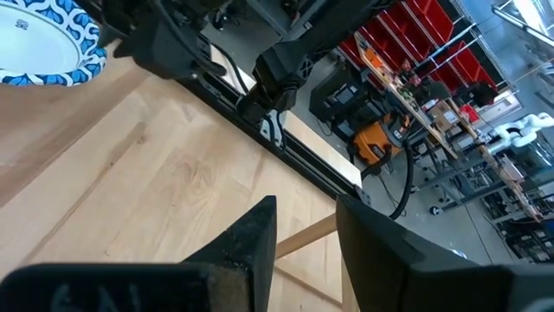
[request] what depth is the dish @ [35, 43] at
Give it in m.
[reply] I'd estimate 0.35 m.
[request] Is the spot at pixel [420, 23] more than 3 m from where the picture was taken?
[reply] yes
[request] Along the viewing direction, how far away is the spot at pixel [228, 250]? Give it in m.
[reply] Maybe 0.06 m.
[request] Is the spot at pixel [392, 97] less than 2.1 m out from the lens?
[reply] no
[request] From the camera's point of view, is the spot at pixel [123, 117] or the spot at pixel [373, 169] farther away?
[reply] I'd go with the spot at pixel [373, 169].
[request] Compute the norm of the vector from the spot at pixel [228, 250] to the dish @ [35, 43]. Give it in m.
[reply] About 0.44 m.
